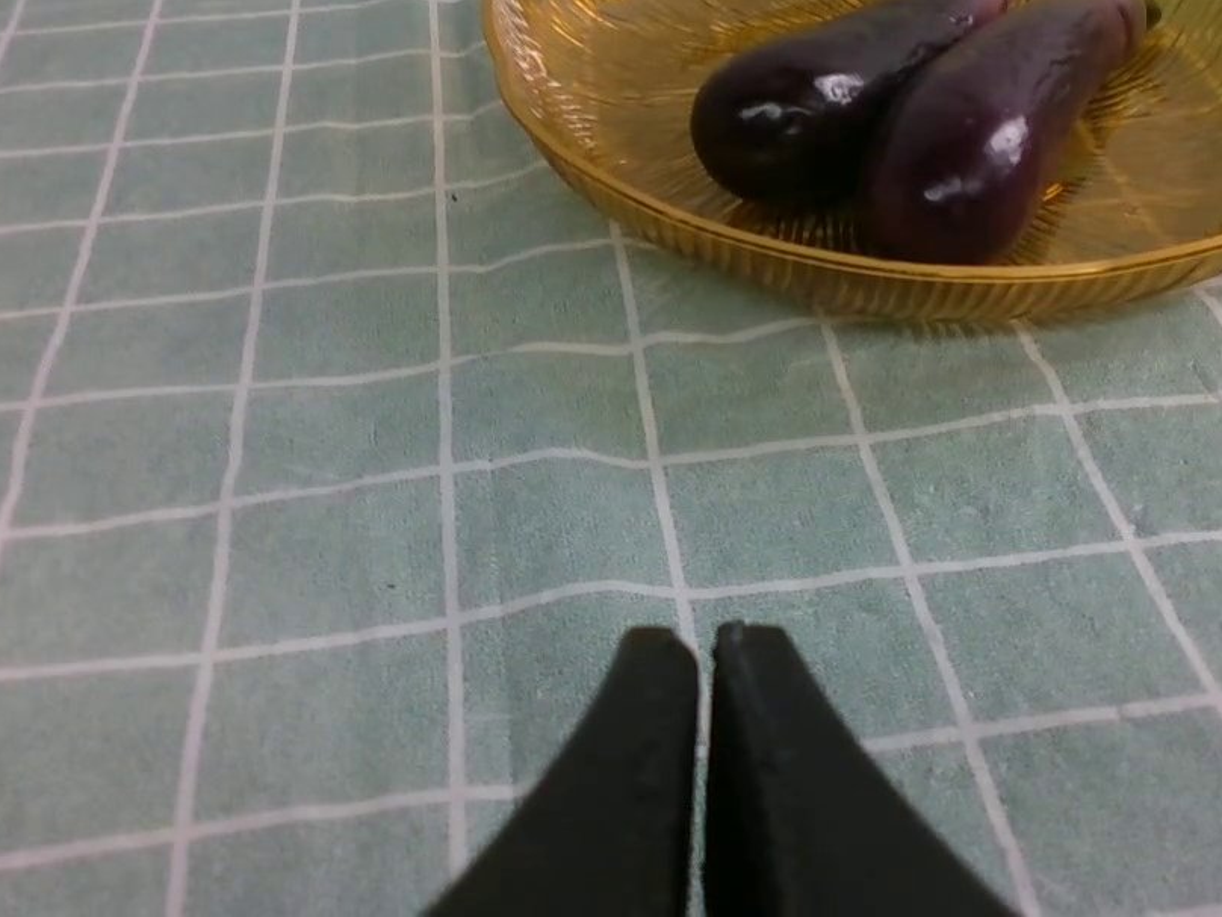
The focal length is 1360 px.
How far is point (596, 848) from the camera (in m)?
0.081
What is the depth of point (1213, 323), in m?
0.338
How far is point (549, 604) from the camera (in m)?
0.275
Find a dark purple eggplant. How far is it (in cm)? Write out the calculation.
Position in the image: (982, 120)
Edges: (925, 68), (1065, 156)
Span in the image = sqrt((1065 - 925)^2 + (156 - 68)^2) = 165 px
Real span: about 4.1 cm
Depth = focal length * real span / span in the image = 1360 * 4.1 / 165 = 33.8 cm
